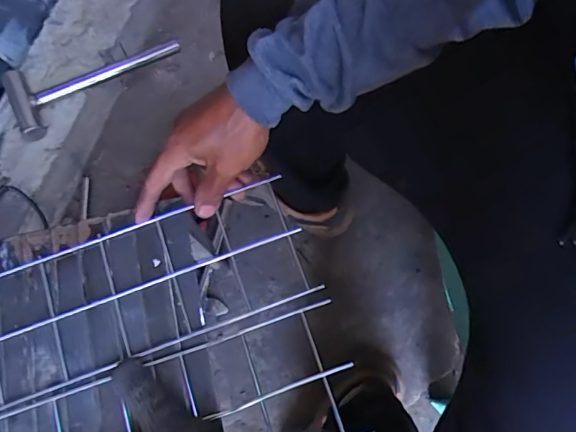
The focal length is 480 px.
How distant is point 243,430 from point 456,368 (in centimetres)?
35.2

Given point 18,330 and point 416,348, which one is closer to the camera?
point 18,330

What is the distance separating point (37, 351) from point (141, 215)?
0.478 feet

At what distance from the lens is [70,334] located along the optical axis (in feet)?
1.392

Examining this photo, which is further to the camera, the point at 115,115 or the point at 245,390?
the point at 115,115

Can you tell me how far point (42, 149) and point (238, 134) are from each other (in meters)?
0.540

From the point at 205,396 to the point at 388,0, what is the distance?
65.9cm

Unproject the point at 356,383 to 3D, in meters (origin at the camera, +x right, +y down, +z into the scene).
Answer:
(0.096, 0.234, 0.687)

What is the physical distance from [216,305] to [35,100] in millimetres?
455

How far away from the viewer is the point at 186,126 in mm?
387

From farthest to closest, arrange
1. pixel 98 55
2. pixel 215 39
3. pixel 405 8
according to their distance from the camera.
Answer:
pixel 215 39, pixel 98 55, pixel 405 8

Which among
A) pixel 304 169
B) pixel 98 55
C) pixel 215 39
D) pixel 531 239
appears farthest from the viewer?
pixel 215 39

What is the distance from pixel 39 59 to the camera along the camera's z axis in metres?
0.829

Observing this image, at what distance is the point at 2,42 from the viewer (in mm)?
873

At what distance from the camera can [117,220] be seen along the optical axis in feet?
1.467

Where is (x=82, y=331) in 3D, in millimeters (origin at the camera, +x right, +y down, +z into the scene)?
(-181, 101, 424)

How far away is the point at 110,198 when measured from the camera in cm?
85.9

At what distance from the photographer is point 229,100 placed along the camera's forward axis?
370mm

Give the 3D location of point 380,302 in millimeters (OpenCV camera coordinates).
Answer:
(155, 144, 814)

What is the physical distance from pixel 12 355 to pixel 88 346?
0.215ft

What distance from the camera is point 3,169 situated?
77.3cm

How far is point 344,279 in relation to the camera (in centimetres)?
82.5

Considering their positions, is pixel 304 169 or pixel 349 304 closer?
pixel 304 169
